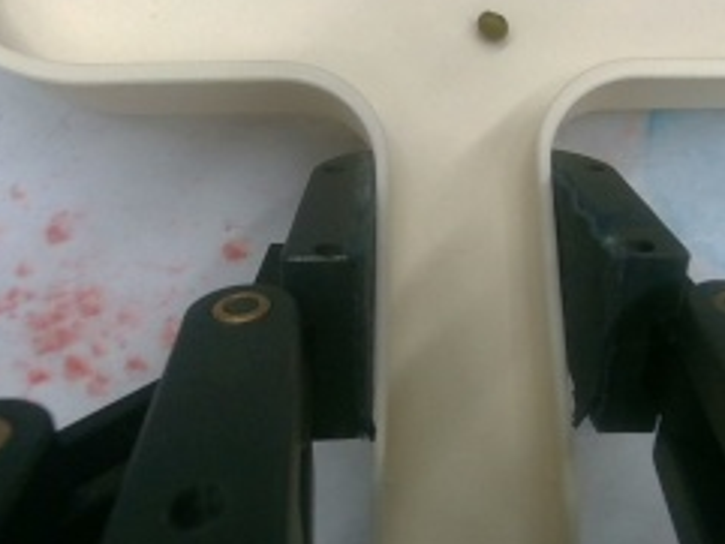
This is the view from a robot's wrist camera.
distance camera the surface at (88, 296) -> 121mm
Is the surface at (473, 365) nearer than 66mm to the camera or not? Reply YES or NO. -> NO
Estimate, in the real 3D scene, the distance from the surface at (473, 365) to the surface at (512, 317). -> 10mm
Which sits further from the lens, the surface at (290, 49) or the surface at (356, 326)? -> the surface at (290, 49)
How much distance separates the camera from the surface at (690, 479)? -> 68mm
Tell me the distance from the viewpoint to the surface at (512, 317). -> 100mm
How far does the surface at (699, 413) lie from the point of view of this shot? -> 66mm
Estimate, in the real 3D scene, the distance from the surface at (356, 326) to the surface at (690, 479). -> 40mm
